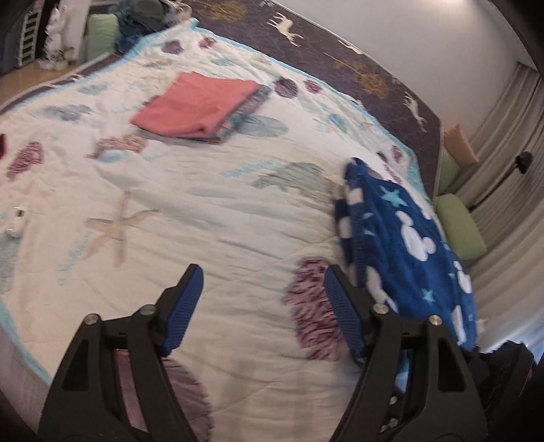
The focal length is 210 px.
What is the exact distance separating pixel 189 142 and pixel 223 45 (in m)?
0.772

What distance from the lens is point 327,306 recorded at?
0.579 ft

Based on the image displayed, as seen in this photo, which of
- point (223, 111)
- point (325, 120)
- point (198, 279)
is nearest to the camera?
point (198, 279)

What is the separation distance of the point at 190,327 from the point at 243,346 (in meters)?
0.044

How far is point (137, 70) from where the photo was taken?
1.682 ft

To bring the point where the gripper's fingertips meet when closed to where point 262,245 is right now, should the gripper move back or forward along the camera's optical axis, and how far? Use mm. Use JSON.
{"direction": "forward", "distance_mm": 73}

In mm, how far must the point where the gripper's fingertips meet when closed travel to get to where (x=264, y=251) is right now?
70

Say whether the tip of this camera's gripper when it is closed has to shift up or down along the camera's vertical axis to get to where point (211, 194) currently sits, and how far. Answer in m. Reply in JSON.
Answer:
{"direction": "up", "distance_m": 0.060}

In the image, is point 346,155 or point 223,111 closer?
point 223,111

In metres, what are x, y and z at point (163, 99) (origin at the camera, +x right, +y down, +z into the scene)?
(-0.215, -0.250, 0.364)

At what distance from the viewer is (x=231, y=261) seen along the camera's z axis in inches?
7.40

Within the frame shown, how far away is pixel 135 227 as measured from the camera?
209mm

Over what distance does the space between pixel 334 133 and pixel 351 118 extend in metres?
0.423

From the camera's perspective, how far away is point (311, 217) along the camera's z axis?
0.246 metres

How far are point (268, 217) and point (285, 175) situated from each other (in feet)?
0.286

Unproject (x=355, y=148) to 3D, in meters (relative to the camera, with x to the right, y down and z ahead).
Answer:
(0.246, -0.178, 0.503)

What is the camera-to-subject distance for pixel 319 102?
75.8 centimetres

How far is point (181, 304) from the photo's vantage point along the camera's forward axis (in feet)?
0.261

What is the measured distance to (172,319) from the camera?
0.069 m

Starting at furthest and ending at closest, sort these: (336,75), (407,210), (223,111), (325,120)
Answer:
(336,75) > (325,120) > (223,111) > (407,210)

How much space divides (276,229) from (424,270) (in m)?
0.196

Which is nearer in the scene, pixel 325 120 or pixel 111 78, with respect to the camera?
pixel 111 78

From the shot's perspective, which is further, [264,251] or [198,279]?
[264,251]

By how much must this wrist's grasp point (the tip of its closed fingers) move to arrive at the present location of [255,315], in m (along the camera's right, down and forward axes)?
(-0.006, 0.047, 0.027)

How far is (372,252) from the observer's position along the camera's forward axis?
185 millimetres

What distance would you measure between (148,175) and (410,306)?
0.361 meters

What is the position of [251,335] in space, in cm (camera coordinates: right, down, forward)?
(-0.9, 9.4, 14.6)
